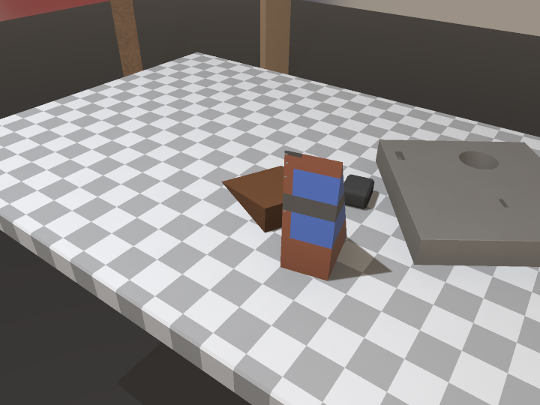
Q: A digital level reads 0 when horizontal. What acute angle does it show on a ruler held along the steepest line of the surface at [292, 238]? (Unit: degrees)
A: 90
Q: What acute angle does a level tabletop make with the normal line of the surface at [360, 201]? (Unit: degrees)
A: 0
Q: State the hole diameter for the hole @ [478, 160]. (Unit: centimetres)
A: 4
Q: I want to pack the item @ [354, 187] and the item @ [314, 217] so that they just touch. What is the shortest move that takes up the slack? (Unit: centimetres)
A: 5
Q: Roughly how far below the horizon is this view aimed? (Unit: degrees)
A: 35
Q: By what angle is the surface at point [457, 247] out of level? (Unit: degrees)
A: 90
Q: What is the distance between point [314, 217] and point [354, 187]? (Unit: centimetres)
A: 13
